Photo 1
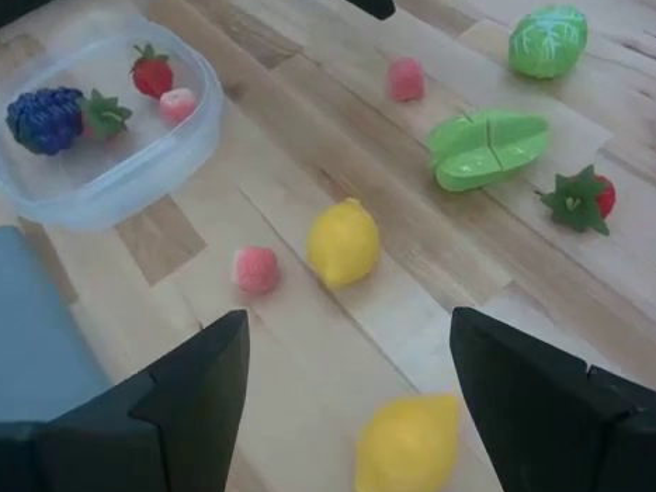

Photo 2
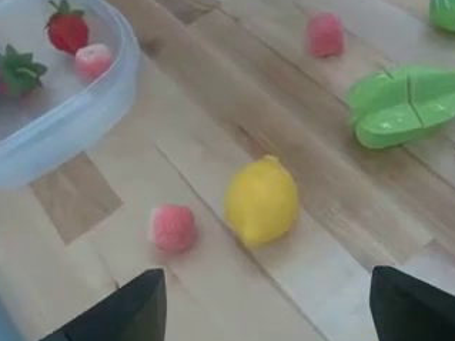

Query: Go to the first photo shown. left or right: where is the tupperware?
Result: left
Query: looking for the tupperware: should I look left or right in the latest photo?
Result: left
